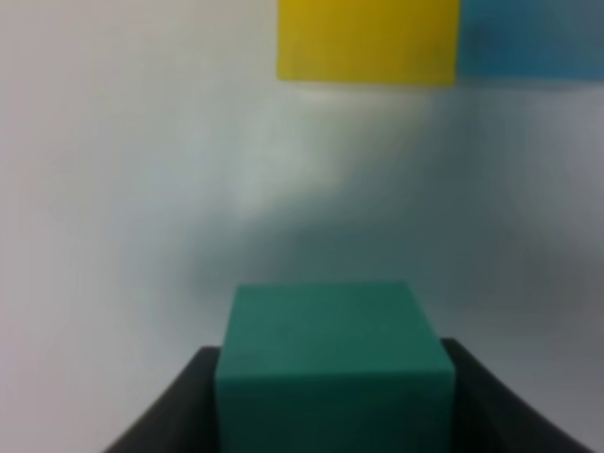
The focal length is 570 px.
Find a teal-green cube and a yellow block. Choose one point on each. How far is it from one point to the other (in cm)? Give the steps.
Teal-green cube: pixel (290, 389), depth: about 10.5 cm
Yellow block: pixel (384, 41), depth: about 13.1 cm
Difference across the image: about 7.5 cm
Depth difference = 13.1 - 10.5 = 2.6 cm
Distance = sqrt(difference across the image^2 + depth difference^2) = sqrt(7.5^2 + 2.6^2) = 7.9 cm
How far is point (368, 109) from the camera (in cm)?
16.8
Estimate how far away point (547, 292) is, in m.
0.170
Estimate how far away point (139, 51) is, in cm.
17.2
